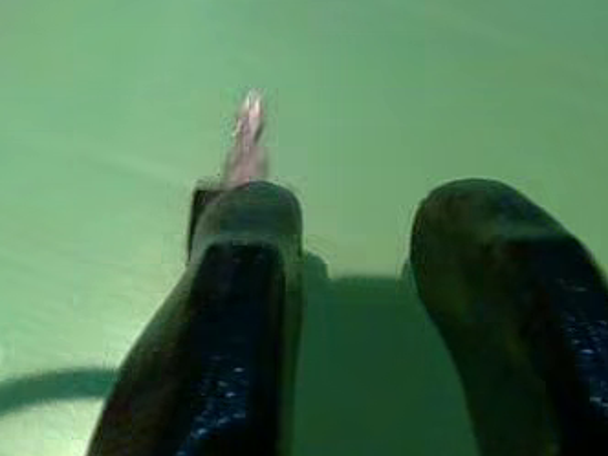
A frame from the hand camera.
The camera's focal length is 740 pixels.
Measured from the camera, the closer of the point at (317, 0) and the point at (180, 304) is the point at (180, 304).
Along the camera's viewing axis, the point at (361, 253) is 13.8 cm out.
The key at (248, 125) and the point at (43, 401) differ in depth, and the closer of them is the point at (43, 401).
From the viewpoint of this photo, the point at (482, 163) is 14.9 cm away.
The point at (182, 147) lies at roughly 14.6 cm from the camera.
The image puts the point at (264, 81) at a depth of 15.2 cm.
